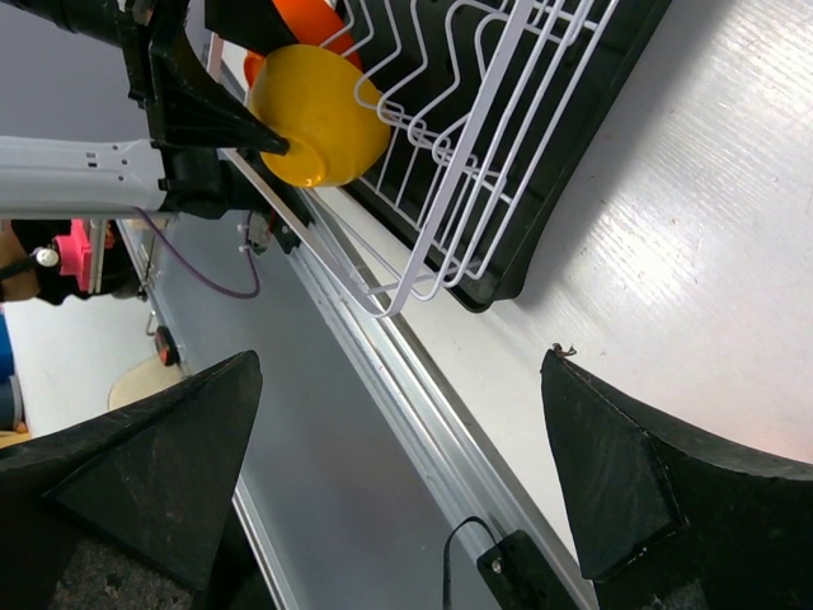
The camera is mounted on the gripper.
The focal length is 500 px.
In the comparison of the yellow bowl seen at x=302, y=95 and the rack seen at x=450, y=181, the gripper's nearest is the rack.
